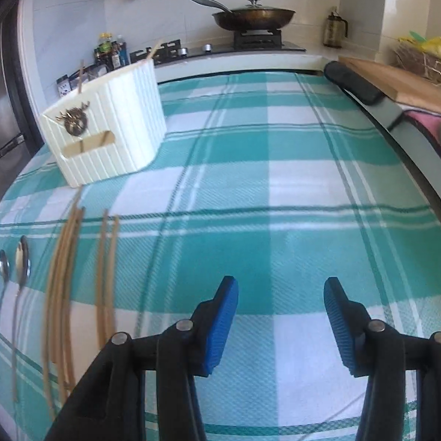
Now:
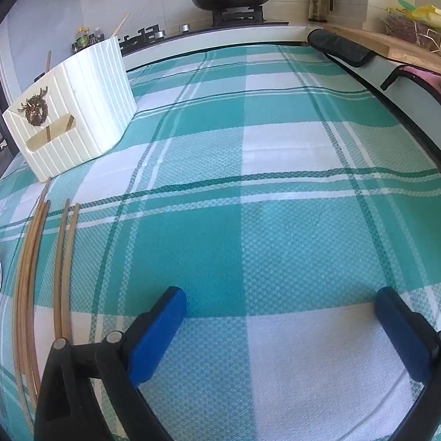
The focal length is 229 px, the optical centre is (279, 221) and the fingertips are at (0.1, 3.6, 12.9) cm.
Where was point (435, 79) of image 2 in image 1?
[435, 125]
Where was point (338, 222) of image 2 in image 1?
[344, 248]
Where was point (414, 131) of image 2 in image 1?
[412, 169]
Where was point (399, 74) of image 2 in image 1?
[404, 118]
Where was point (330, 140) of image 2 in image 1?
[341, 179]
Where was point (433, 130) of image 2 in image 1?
[428, 171]
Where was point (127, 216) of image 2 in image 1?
[170, 232]
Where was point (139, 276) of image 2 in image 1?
[184, 282]
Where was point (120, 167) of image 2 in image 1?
[158, 186]
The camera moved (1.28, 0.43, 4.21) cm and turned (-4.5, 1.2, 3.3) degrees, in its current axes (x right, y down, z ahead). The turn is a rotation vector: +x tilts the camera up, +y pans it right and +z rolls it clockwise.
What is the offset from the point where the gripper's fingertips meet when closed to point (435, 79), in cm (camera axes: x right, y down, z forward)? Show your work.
Same point in image 1: (435, 125)
Lens distortion: too large to triangulate
Estimated depth ≈ 16.7 cm
Right of the camera ≈ 16.8 cm
Down from the camera ≈ -15.2 cm
Offset = (right, down, depth) − fingertips = (16.8, -15.2, 16.7) − (0.1, 3.6, 12.9) = (16.7, -18.8, 3.8) cm
Between the fingers? no
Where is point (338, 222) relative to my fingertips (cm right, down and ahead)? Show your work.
Same point in image 1: (344, 248)
Lens distortion: small
With the camera's turn undone = (344, 248) rotated by (4.5, -1.2, -3.3) degrees = (339, 226)
Disparity in y = 226 − 222 = 4 px, too small to triangulate
Estimated depth ≈ 13.8 cm
Right of the camera = (x − centre x) × depth ÷ focal length = (338 − 279) × 13.8 ÷ 229 = 3.6 cm
Down from the camera = (y − centre y) × depth ÷ focal length = (222 − 221) × 13.8 ÷ 229 = 0.1 cm
Offset = (right, down, depth) − fingertips = (3.6, 0.1, 13.8) − (0.1, 3.6, 12.9) = (3.5, -3.5, 0.9) cm
Between the fingers? no
